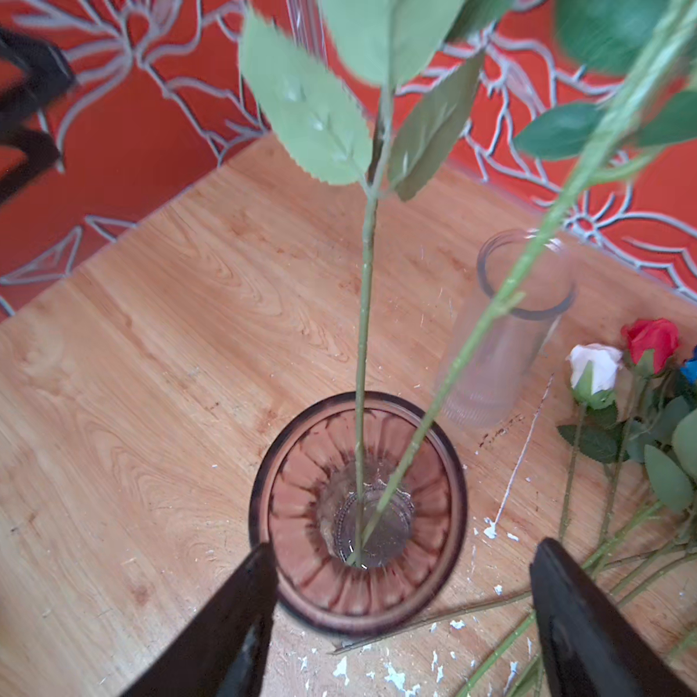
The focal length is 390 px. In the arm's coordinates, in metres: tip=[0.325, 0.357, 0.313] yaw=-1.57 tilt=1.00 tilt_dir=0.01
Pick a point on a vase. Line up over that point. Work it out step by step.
Vase: pixel (352, 601)
Going straight down, the gripper lands at: (404, 571)
Offset right in the picture ≈ -0.022 m
Offset up in the picture ≈ -0.011 m
Picture right, in the arm's axes = (cos(yaw), sin(yaw)) = (cos(-1.57), sin(-1.57)) = (0.001, -1.000)
Picture up, in the arm's axes = (-sin(yaw), cos(yaw)) = (1.000, 0.001)
Move = offset right × picture right + offset up × picture up = -0.022 × (0.001, -1.000) + (-0.011) × (1.000, 0.001) = (-0.011, 0.022) m
New position = tip + move = (0.325, 0.357) + (-0.011, 0.022) = (0.314, 0.379) m
Distance to move = √((-0.011)² + 0.022²) = 0.025 m
Lined up already (within 0.02 m)? 0.025 ≥ 0.02, so no
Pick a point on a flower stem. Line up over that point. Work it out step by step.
Flower stem: pixel (565, 514)
Going straight down, the gripper lands at: (404, 571)
Offset right in the picture ≈ 0.153 m
Offset up in the picture ≈ 0.047 m
Picture right, in the arm's axes = (cos(yaw), sin(yaw)) = (cos(-1.57), sin(-1.57)) = (0.001, -1.000)
Picture up, in the arm's axes = (-sin(yaw), cos(yaw)) = (1.000, 0.001)
Move = offset right × picture right + offset up × picture up = 0.153 × (0.001, -1.000) + 0.047 × (1.000, 0.001) = (0.047, -0.153) m
New position = tip + move = (0.325, 0.357) + (0.047, -0.153) = (0.372, 0.204) m
Distance to move = √(0.047² + (-0.153)²) = 0.160 m
Lined up already (within 0.02 m)? 0.160 ≥ 0.02, so no
